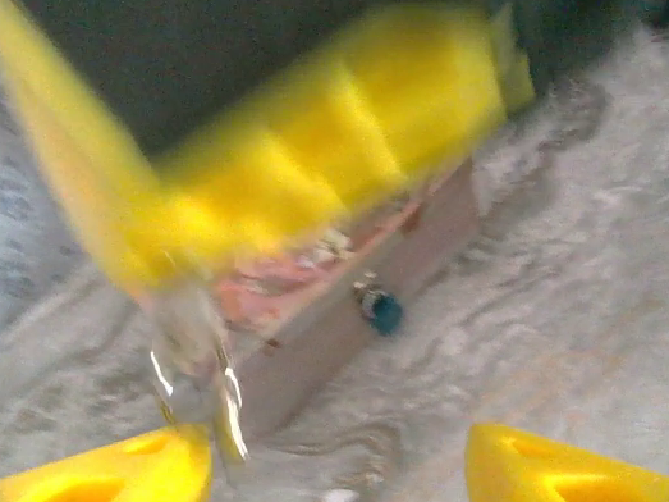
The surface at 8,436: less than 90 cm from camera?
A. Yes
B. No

A. Yes

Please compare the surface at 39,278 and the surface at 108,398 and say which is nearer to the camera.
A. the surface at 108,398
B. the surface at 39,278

A. the surface at 108,398

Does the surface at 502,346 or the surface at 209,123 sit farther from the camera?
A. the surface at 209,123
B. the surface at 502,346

B. the surface at 502,346

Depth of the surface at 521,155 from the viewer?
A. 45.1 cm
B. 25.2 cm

A. 45.1 cm

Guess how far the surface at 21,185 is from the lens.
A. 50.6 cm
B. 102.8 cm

A. 50.6 cm

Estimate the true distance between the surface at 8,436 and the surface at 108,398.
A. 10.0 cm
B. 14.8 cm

A. 10.0 cm

